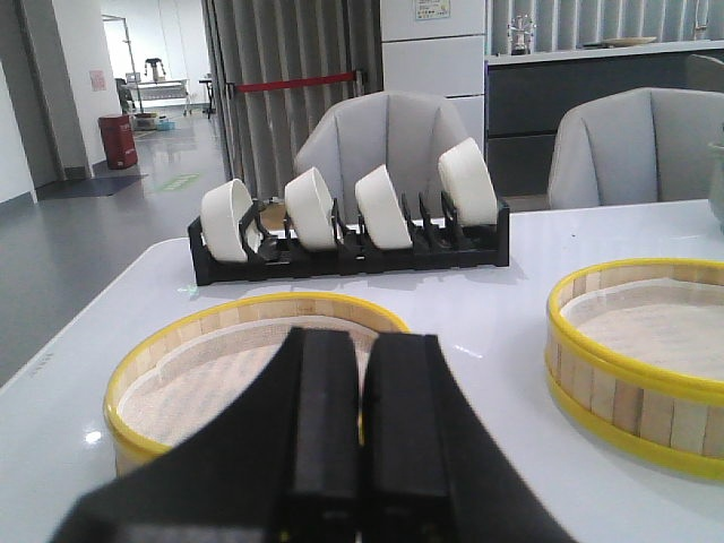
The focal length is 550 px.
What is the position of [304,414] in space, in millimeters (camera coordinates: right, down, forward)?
(-9, 26, 86)

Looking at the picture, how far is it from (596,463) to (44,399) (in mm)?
447

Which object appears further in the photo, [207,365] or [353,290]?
[353,290]

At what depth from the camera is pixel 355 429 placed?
0.277 feet

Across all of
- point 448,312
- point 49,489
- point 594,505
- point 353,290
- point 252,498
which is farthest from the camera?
point 353,290

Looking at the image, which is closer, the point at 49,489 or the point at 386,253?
the point at 49,489

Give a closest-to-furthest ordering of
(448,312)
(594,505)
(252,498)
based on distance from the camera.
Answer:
(252,498)
(594,505)
(448,312)

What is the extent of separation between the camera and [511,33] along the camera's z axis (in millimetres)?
2837

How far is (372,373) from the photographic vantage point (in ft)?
0.329

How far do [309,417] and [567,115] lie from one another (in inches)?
42.50

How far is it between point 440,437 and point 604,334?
17.03 inches

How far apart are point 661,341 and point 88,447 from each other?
0.453 m

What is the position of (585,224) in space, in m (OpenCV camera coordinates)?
(0.334, -0.033, 0.838)

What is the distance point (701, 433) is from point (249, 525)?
365mm

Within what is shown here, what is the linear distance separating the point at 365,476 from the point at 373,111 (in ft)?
4.756

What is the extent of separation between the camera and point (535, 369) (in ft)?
1.563

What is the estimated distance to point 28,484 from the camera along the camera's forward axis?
1.266 ft

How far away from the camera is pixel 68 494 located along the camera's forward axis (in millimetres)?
374

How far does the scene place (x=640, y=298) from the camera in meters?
0.515

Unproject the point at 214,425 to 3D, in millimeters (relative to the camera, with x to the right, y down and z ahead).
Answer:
(-21, 25, 79)

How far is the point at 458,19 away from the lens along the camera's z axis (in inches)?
109.88

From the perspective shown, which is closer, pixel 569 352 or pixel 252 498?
pixel 252 498

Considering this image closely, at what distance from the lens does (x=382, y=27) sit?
284.2 cm
